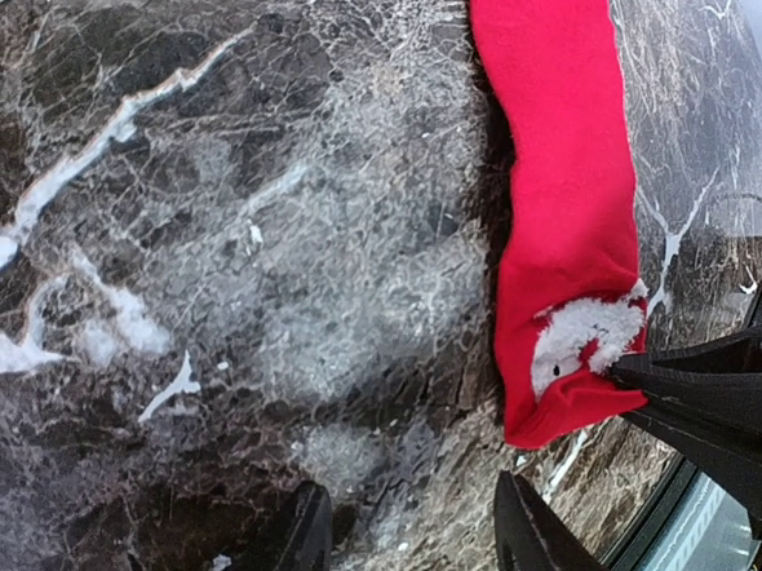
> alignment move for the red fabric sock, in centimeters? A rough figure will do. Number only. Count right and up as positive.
(5, 2)
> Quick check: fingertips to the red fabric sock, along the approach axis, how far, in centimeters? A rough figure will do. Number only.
6
